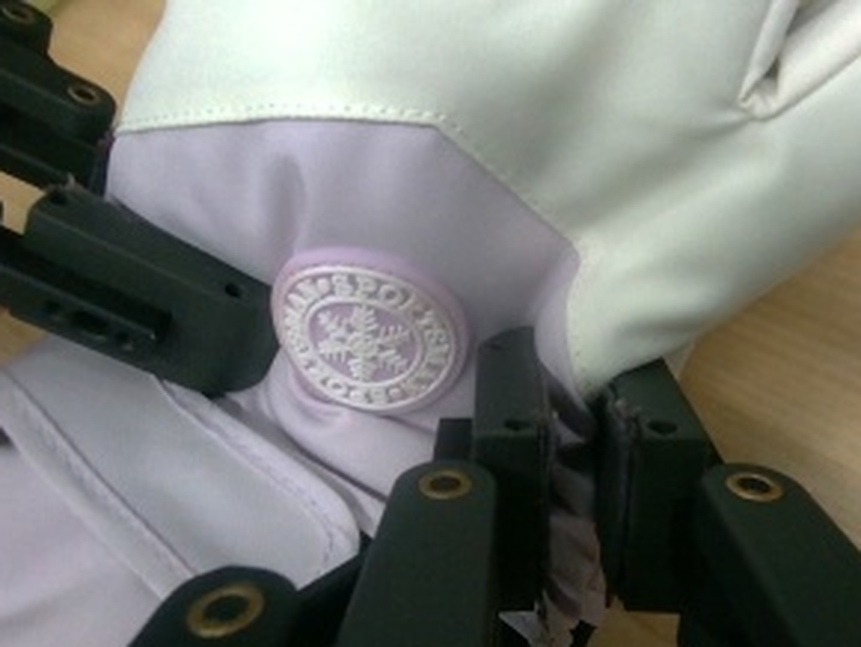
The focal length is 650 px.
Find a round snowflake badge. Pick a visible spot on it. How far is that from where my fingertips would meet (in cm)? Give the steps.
Where the fingertips would meet: at (548, 393), depth ≈ 11.2 cm
Round snowflake badge: at (369, 324), depth ≈ 9.0 cm
Ahead = object depth - fingertip depth = 9.0 - 11.2 = -2.2 cm
Right of the fingertips ≈ -2.7 cm
Down from the fingertips ≈ -1.1 cm
Straight-line distance = sqrt(ahead^2 + right^2 + down^2) = sqrt((-2.2)^2 + (-2.7)^2 + (-1.1)^2) = 3.7 cm
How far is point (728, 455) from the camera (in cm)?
13.3
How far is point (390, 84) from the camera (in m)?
0.075
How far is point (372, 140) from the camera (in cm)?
7.7
